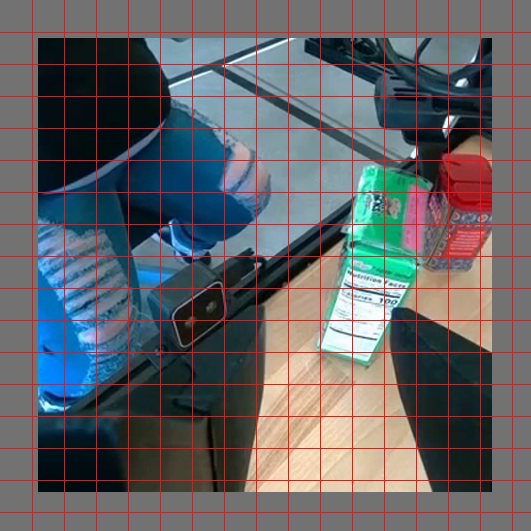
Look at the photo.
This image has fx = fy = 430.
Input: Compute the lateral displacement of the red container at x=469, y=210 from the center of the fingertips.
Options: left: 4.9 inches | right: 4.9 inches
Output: right: 4.9 inches
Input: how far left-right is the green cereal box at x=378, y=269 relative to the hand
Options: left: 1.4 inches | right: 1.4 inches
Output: right: 1.4 inches
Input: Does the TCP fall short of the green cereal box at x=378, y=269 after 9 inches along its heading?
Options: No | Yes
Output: No
